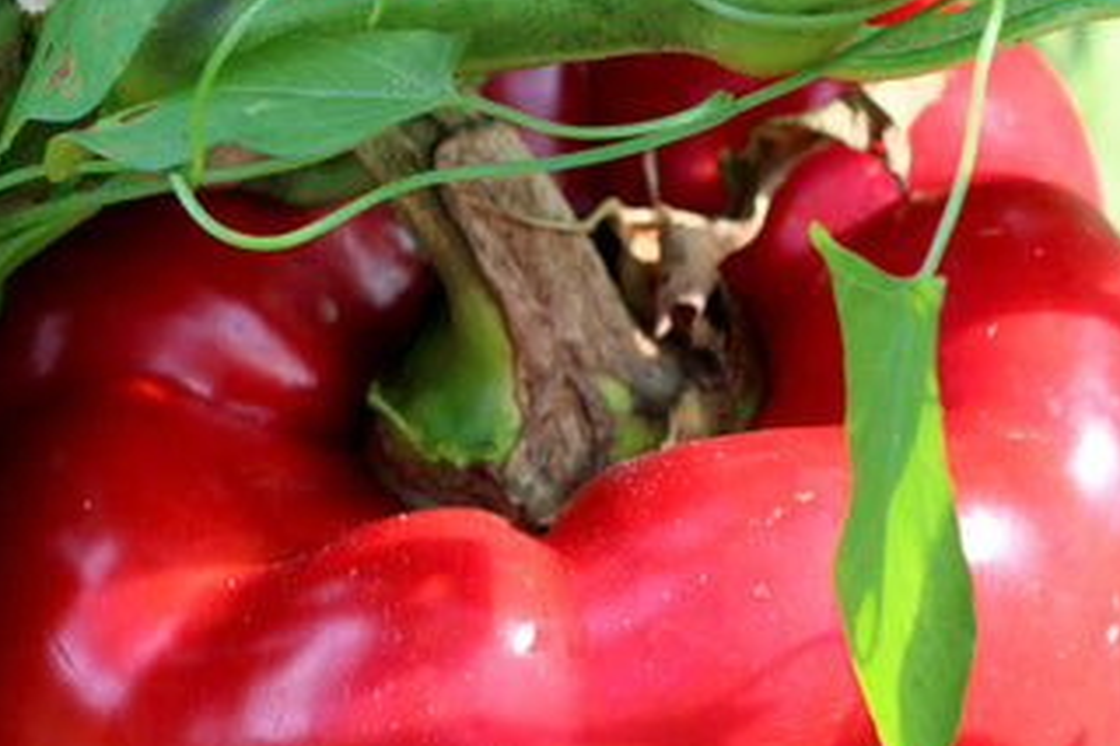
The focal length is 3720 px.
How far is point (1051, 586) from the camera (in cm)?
26.0
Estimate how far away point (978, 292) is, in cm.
27.3
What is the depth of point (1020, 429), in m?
0.26
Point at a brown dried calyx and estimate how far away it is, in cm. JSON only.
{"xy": [547, 337], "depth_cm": 27.8}
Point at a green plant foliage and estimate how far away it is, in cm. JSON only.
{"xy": [897, 520], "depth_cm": 21.8}
